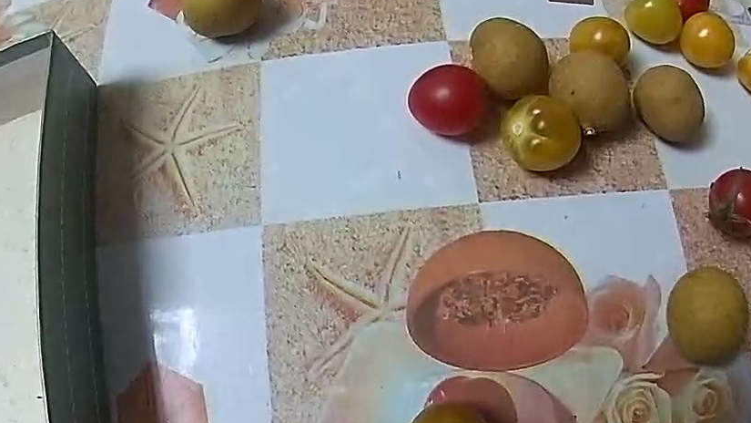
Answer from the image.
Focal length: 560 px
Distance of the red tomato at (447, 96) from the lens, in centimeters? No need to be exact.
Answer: 16 centimeters
